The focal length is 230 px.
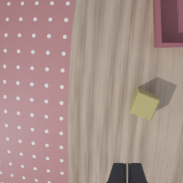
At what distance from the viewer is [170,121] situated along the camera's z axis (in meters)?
0.270

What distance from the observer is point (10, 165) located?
321 mm

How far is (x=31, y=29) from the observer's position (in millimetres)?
276

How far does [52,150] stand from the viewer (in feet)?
0.997

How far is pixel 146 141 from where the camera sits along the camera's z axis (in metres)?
0.280

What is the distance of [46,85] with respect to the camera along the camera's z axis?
0.941 feet

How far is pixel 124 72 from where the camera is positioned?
26.7 centimetres

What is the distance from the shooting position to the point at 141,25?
0.831 feet
